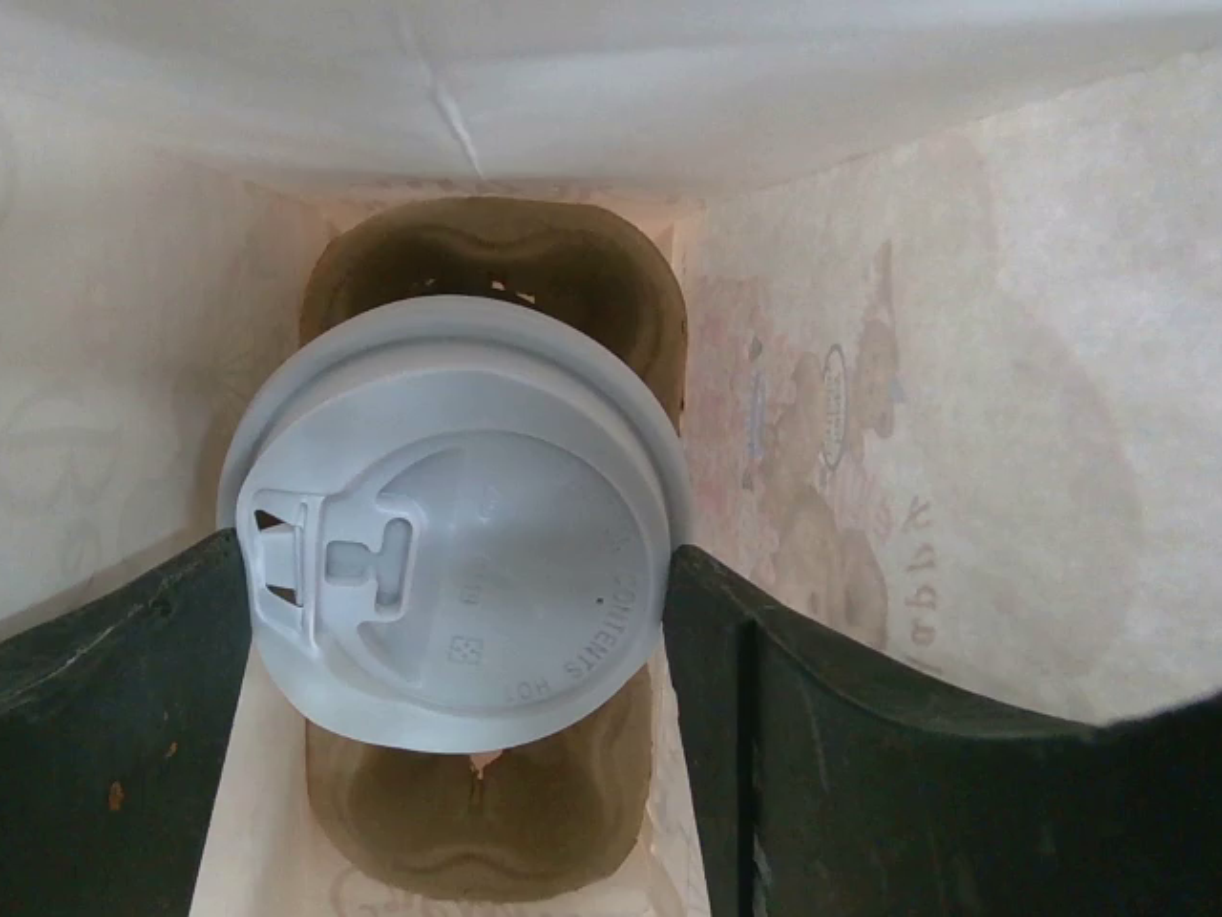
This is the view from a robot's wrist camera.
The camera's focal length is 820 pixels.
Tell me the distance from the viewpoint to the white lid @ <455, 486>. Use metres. The depth is 0.134 m.
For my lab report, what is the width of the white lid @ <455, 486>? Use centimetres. 7.7 cm wide.
